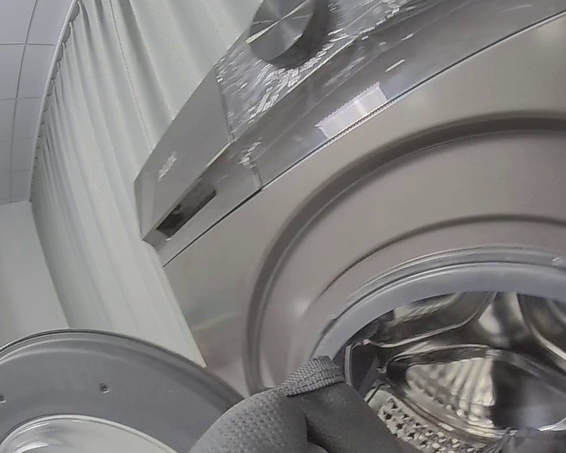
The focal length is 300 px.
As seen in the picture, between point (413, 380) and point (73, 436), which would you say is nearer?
point (73, 436)

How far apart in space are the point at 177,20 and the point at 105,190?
1039 millimetres

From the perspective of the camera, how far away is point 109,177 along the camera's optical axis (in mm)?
1601

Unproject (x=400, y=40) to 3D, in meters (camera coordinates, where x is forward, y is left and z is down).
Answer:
(0.147, -0.061, -0.101)

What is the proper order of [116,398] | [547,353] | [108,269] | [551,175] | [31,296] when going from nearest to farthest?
[551,175] < [116,398] < [547,353] < [108,269] < [31,296]

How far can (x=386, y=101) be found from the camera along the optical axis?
0.524 feet

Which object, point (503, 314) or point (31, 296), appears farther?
point (31, 296)

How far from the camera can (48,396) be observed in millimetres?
222

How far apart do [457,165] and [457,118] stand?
0.025m

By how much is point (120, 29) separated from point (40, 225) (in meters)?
3.089

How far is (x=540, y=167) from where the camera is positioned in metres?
0.124

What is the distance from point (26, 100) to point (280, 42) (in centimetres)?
333.6

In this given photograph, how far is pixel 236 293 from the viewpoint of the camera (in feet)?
0.903

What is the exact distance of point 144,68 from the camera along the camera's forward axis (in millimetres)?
1239

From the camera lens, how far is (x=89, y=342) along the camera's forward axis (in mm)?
252

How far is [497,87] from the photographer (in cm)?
12.4

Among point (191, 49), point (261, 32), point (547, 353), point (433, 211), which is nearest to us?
point (433, 211)

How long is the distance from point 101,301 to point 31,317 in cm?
170.5

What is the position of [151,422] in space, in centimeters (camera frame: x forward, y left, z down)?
(23.4, 12.8, 18.2)

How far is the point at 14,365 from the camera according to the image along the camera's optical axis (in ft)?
0.730

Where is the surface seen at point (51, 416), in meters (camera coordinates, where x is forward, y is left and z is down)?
(0.219, 0.238, 0.180)

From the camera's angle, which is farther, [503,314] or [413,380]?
[413,380]

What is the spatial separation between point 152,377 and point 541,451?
0.435 meters
